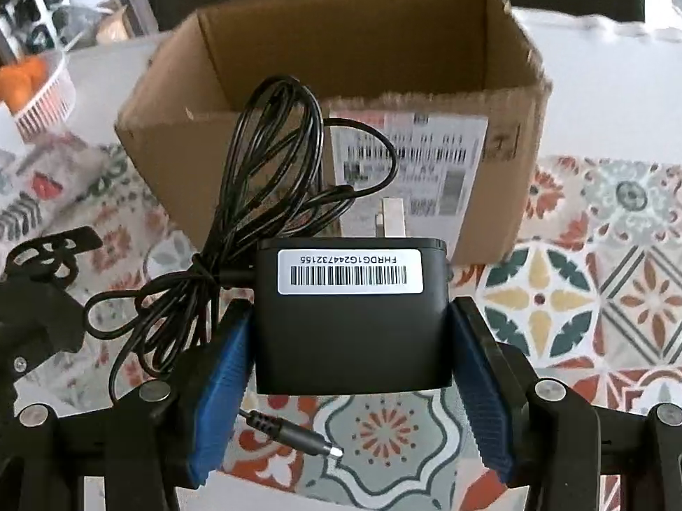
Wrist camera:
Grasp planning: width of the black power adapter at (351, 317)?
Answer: Something like 0.05 m.
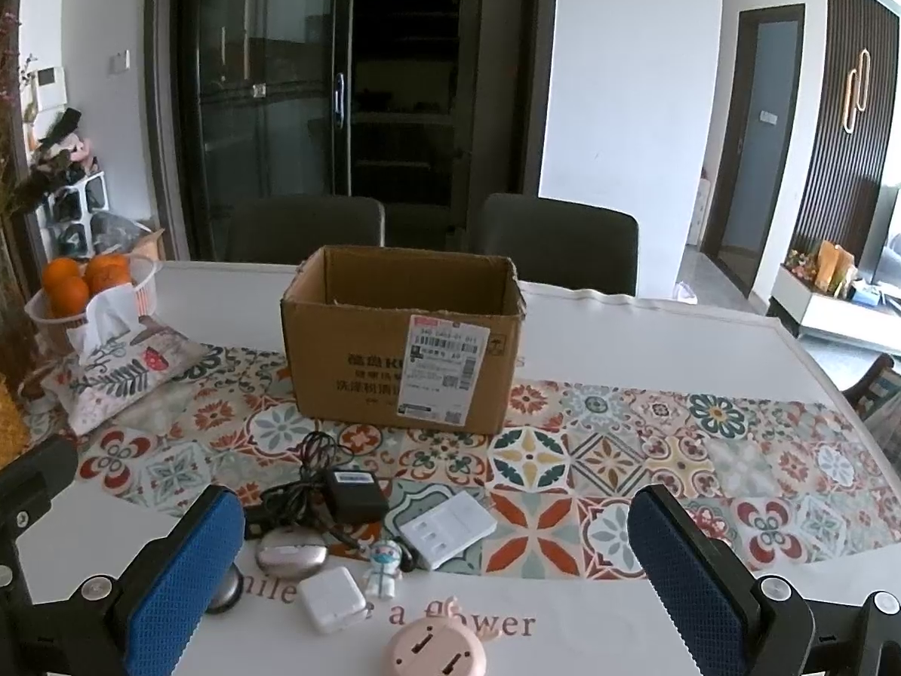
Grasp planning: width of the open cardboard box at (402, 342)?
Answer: Something like 0.23 m.
